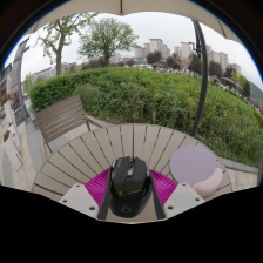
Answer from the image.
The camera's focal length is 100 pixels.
- proximity winner the wooden bench at (59, 118) vs the pale round disc at (194, 164): the pale round disc
- farther target (the round slatted wooden table at (88, 150), point (95, 133)): point (95, 133)
- point (98, 129) depth (from camera): 534 millimeters
- the round slatted wooden table at (88, 150) ↔ the pale round disc at (194, 164) distance: 432 millimeters
